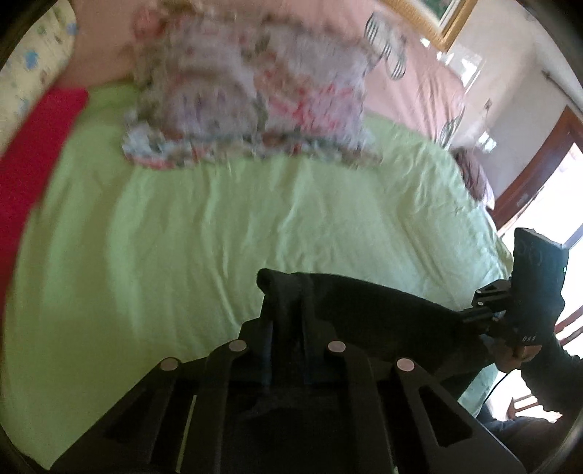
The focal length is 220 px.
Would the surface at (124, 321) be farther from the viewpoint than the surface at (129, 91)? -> No
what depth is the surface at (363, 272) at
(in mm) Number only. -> 263
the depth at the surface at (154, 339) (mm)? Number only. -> 138
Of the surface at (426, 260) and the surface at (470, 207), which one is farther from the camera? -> surface at (470, 207)
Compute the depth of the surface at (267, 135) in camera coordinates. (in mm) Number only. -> 296
